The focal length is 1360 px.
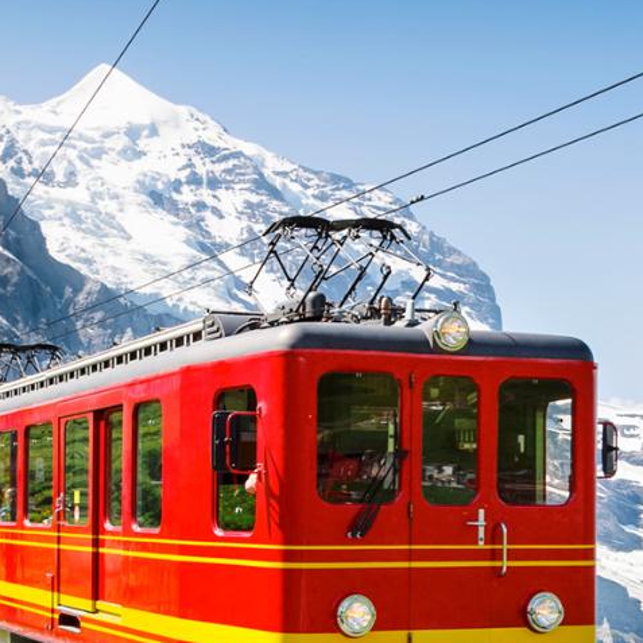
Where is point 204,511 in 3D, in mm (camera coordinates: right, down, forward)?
(-867, 1406, 10008)

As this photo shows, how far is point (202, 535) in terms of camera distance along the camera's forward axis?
1002 centimetres

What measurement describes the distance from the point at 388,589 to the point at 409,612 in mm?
224

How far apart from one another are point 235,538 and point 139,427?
2063 mm

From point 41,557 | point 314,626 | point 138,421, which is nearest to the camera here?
point 314,626

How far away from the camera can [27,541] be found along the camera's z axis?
46.7 feet

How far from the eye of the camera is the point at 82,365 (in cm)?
1399

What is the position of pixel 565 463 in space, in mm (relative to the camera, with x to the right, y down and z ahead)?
(1823, 1057, 10072)

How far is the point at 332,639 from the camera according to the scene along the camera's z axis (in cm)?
905

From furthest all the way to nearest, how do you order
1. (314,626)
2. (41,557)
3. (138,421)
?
(41,557), (138,421), (314,626)

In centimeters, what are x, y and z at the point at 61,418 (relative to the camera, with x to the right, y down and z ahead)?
(-253, 95, 1332)

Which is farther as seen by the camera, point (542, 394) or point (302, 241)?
point (302, 241)

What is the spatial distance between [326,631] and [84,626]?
410 cm

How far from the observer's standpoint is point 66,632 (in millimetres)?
12989

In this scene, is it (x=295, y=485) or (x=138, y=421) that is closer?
(x=295, y=485)

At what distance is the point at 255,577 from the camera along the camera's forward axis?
929 cm

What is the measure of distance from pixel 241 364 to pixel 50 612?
5007mm

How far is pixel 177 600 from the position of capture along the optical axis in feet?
34.0

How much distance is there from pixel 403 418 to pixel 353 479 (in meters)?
0.58

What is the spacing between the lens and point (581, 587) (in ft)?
32.7

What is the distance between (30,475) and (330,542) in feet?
19.8

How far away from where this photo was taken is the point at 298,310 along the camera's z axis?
33.5 ft

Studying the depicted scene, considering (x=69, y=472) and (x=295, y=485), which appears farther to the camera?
(x=69, y=472)
